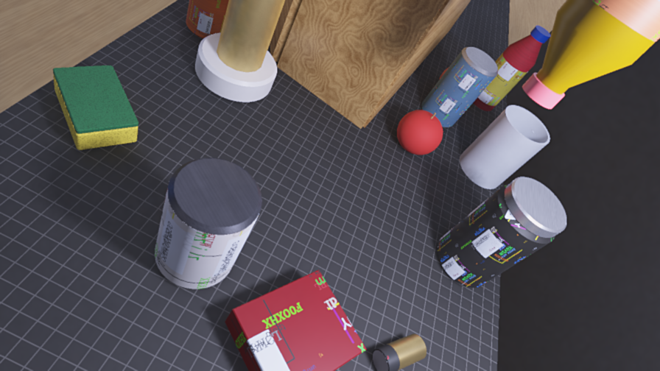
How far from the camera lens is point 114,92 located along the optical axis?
0.454 m

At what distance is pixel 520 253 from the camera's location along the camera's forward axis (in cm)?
46.2

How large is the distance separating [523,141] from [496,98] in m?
0.229

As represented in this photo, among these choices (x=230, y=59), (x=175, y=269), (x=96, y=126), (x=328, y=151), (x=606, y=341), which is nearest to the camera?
(x=175, y=269)

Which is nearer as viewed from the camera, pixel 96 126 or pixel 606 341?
pixel 96 126

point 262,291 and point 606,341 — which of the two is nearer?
point 262,291

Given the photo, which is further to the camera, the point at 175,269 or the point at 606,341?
the point at 606,341

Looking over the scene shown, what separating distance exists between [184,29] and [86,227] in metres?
0.340

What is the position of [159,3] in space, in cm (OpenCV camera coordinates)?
(-68.9, -73.6, 172.2)

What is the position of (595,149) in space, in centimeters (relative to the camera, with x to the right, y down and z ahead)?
(60.5, -8.1, 97.2)

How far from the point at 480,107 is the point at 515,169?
21.4cm

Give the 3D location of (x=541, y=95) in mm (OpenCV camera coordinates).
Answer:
(168, -72, 340)

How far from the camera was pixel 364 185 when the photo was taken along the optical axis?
568 mm

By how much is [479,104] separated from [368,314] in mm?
523

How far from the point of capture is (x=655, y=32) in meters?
0.285

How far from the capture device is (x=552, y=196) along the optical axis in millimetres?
470

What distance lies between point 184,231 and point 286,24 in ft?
1.250

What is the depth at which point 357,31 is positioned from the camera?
0.551 metres

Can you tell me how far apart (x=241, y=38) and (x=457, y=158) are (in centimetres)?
38.3

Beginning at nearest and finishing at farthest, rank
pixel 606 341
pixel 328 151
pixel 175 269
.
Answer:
pixel 175 269
pixel 328 151
pixel 606 341

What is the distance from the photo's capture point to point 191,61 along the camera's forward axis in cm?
57.5

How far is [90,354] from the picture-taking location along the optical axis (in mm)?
334

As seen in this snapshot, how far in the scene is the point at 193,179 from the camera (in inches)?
13.17
